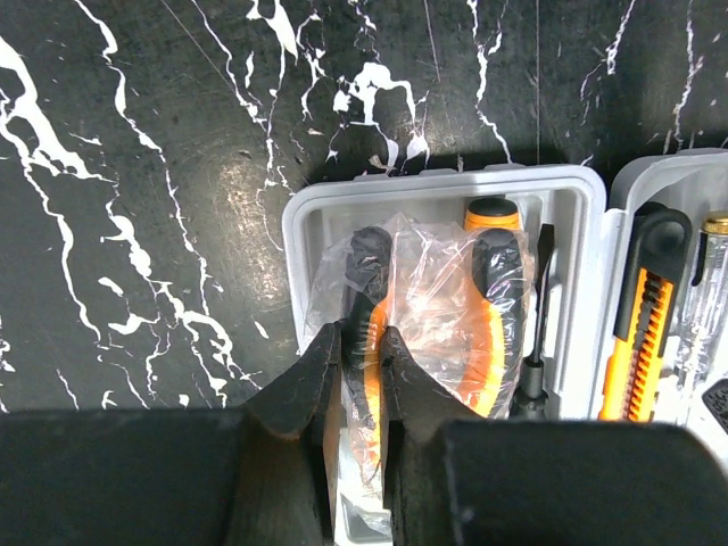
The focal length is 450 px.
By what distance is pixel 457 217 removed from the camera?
18.1 cm

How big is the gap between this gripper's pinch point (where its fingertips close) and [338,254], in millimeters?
30

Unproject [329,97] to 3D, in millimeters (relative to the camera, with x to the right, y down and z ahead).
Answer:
(-14, -68, 168)

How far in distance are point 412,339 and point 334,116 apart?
0.295 feet

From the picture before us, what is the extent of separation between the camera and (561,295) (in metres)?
0.186

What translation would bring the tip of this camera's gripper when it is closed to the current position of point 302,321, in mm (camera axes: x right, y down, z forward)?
(-24, -1, 35)

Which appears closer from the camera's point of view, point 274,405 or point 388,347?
point 274,405

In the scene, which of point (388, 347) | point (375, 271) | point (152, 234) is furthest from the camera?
point (152, 234)

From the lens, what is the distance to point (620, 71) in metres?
0.168

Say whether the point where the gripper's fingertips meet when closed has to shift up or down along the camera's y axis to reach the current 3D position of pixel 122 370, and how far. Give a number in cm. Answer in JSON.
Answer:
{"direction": "down", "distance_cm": 2.6}

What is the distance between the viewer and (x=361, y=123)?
0.173 meters

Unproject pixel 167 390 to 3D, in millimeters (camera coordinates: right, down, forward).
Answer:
(-100, 57, 222)

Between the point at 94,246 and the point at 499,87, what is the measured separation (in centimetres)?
17.9

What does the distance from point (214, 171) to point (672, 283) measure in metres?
0.193

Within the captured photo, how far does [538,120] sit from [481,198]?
0.126ft

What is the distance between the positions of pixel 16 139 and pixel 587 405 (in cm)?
26.8

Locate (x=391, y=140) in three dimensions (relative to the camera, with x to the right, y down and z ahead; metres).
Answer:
(0.010, -0.054, 0.176)

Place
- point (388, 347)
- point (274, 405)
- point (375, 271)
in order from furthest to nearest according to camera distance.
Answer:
point (375, 271), point (388, 347), point (274, 405)

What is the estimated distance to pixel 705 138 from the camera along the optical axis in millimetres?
179

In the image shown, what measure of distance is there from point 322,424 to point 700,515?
0.054 meters

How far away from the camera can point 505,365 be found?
0.143 meters

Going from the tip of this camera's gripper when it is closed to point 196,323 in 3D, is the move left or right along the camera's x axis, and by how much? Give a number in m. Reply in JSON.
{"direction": "left", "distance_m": 0.077}

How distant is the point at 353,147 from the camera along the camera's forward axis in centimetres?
17.6

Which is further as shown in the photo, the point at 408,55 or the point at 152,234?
the point at 152,234

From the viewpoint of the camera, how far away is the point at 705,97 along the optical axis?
6.78 inches

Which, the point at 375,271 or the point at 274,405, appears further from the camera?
the point at 375,271

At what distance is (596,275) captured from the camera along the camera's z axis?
0.176 m
